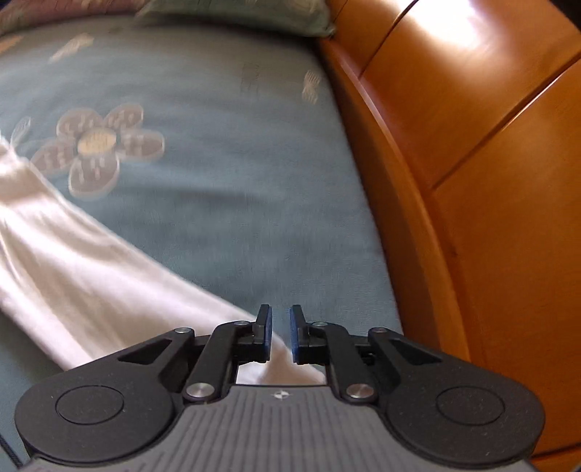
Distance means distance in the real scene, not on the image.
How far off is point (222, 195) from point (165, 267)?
0.087 m

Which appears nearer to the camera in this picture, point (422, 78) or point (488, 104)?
point (488, 104)

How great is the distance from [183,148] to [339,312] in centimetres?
22.4

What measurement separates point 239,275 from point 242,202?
7.2cm

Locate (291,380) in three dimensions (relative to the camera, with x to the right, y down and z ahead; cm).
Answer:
(0.7, 9.4, 18.0)

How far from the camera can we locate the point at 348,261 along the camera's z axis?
254mm

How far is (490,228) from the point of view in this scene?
0.168m

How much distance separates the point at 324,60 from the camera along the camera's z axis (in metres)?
0.442

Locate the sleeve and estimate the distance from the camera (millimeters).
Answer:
(90, 275), 167 millimeters

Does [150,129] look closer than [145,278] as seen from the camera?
No

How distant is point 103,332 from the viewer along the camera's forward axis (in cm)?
15.5

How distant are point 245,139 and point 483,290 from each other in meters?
0.286

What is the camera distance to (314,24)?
1.454 ft

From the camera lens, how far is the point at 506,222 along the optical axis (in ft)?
0.504

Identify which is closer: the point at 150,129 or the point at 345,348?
the point at 345,348

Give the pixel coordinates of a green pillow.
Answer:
(236, 14)

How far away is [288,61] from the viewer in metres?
0.455

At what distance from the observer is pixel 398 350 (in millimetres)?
77

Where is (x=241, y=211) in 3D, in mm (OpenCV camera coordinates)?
(-36, -35, 241)
